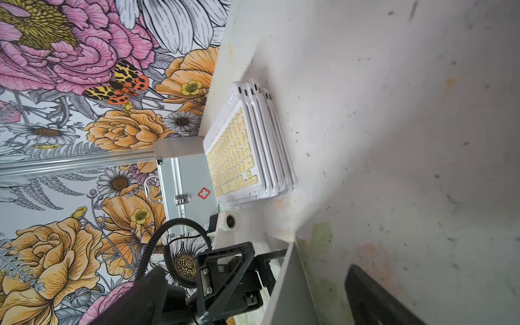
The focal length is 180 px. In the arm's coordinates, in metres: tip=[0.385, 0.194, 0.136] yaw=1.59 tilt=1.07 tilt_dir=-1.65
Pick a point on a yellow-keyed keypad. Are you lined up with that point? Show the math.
Yellow-keyed keypad: at (230, 157)
Spot straight below the gripper: (389, 207)
Gap right in the picture ≈ -0.219 m
Gap up in the picture ≈ -0.014 m, after correcting for the viewing angle (in raw pixels, the point is above the landing spot)
Picture right, in the arm's axes = (cos(yaw), sin(yaw)) = (cos(1.59), sin(1.59)) = (-0.019, 1.000)
Picture up, in the arm's axes = (-sin(yaw), cos(yaw)) = (-1.000, -0.019)
Move = gap right · picture right + gap up · picture up = -0.219 · (-0.019, 1.000) + (-0.014) · (-1.000, -0.019) = (0.018, -0.219) m
Goal = tip + move = (0.385, 0.194) + (0.018, -0.219) = (0.403, -0.025) m
Distance to move = √(0.018² + (-0.219)²) = 0.220 m
Lined up (within 0.02 m)? 0.220 ≥ 0.02, so no
